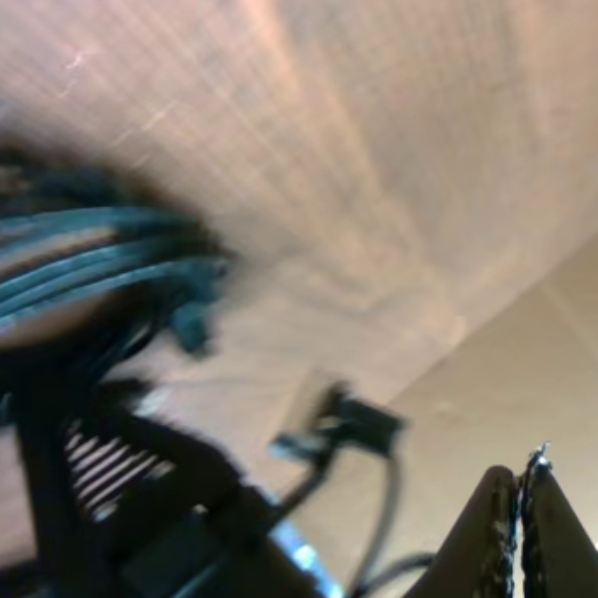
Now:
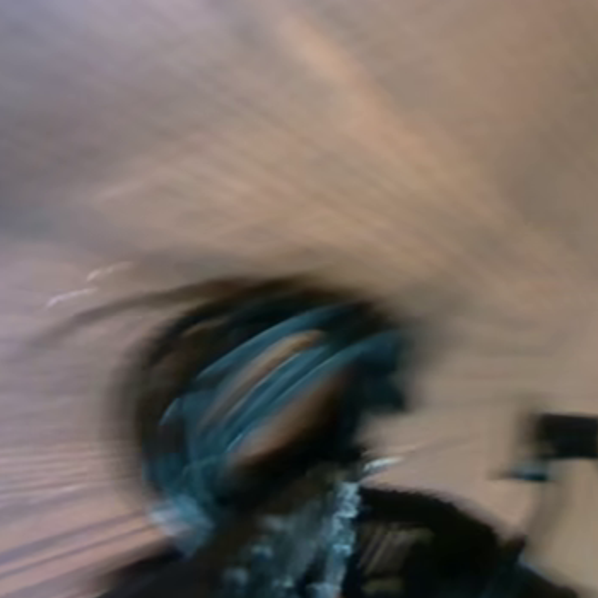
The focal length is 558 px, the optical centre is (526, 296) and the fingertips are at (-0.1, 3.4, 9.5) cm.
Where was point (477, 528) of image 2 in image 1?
[227, 477]
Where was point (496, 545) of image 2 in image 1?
[240, 502]
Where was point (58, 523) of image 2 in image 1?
out of view
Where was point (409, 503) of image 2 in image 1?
[166, 435]
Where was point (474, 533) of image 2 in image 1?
[221, 481]
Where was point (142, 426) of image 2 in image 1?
out of view
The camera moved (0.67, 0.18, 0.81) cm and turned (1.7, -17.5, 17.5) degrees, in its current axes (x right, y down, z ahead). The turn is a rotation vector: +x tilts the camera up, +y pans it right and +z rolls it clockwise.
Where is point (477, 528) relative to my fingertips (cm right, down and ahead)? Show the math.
Match in image 1: (227, 477)
Lens distortion: too large to triangulate
Depth ≈ 22.6 cm
Right of the camera = (x − centre x) × depth ÷ focal length = (477 − 526) × 22.6 ÷ 558 = -2.0 cm
Down from the camera = (y − centre y) × depth ÷ focal length = (528 − 296) × 22.6 ÷ 558 = 9.4 cm
From the fingertips = (right, down, depth) − fingertips = (-2.0, 9.4, 22.6) − (-0.1, 3.4, 9.5) = (-1.9, 6.0, 13.1) cm
Would closing now pinch that exact spot? no
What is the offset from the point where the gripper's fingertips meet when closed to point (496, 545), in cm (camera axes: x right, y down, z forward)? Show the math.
Match in image 1: (240, 502)
Lens distortion: too large to triangulate
Depth ≈ 22.2 cm
Right of the camera = (x − centre x) × depth ÷ focal length = (496 − 526) × 22.2 ÷ 558 = -1.2 cm
Down from the camera = (y − centre y) × depth ÷ focal length = (545 − 296) × 22.2 ÷ 558 = 9.9 cm
From the fingertips = (right, down, depth) − fingertips = (-1.2, 9.9, 22.2) − (-0.1, 3.4, 9.5) = (-1.1, 6.5, 12.7) cm
Would closing now pinch that exact spot? no
